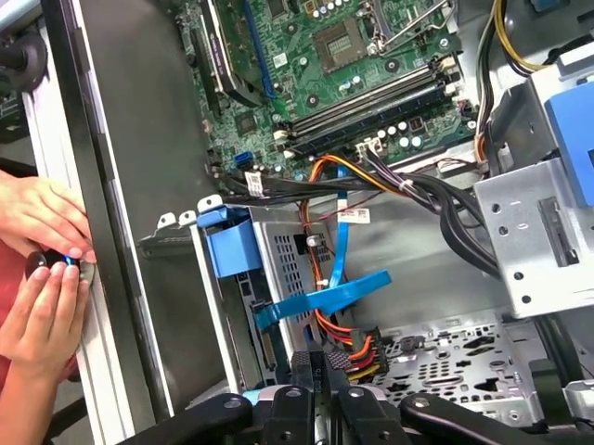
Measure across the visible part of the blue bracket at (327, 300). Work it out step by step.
Real size ≈ 7.0 cm
Edges: (256, 321), (390, 282)
Size in the image = √((390 − 256)² + (321 − 282)²) = 140 px
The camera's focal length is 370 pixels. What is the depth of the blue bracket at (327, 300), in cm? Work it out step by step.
Distance from the camera = focal length × real size ÷ size in the image = 370 × 7.0 ÷ 140 = 18.5 cm
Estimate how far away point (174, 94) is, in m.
0.352
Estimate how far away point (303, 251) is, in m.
0.275
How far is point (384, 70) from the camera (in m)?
0.317
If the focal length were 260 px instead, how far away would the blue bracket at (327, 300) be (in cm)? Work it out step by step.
Distance from the camera = focal length × real size ÷ size in the image = 260 × 7.0 ÷ 140 = 13.0 cm
